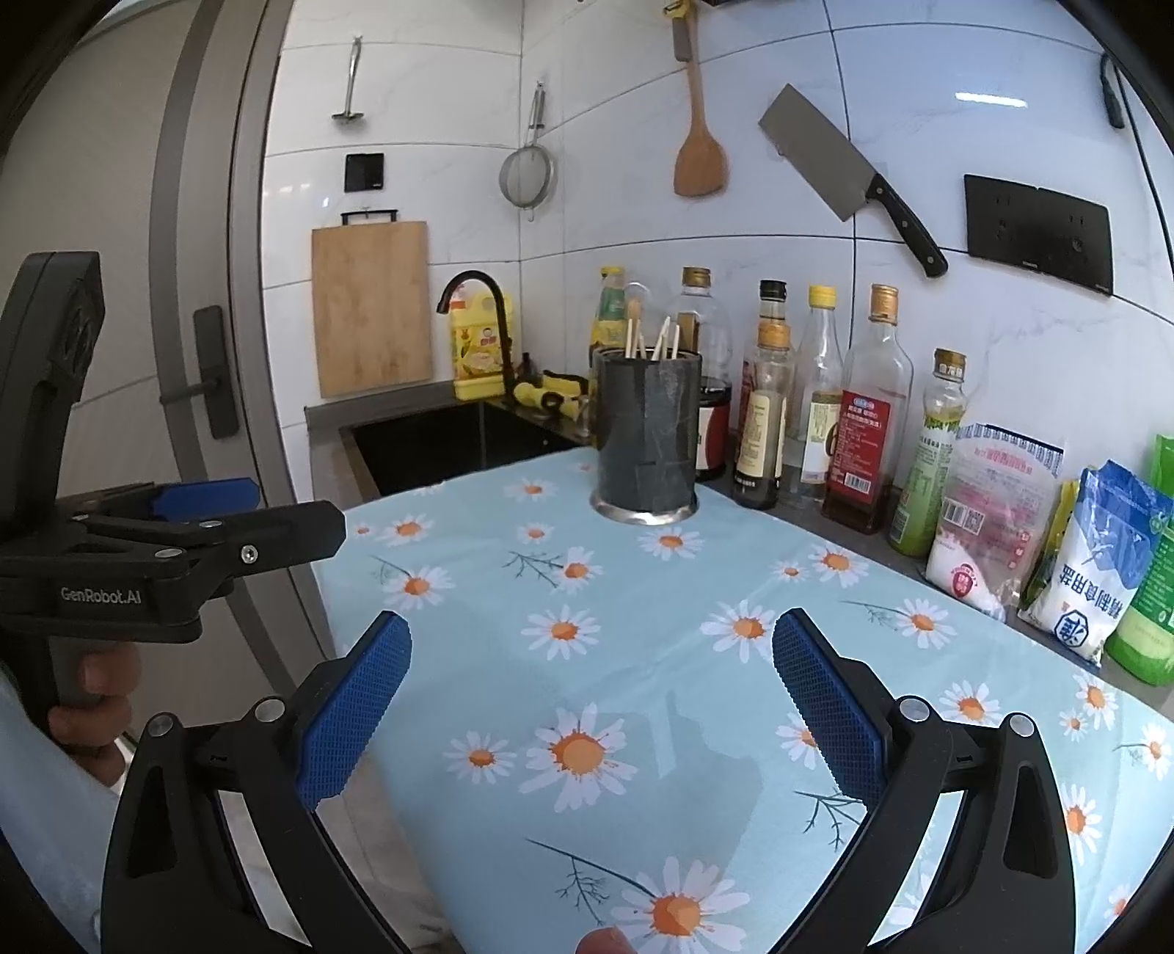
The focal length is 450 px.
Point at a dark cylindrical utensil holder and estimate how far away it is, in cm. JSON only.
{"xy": [646, 419], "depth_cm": 41.4}
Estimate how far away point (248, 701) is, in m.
0.910
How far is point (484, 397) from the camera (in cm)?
97.3
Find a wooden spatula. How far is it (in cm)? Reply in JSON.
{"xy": [703, 173], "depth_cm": 50.4}
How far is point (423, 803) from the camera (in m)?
0.177
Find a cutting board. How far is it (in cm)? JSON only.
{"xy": [373, 312], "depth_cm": 81.6}
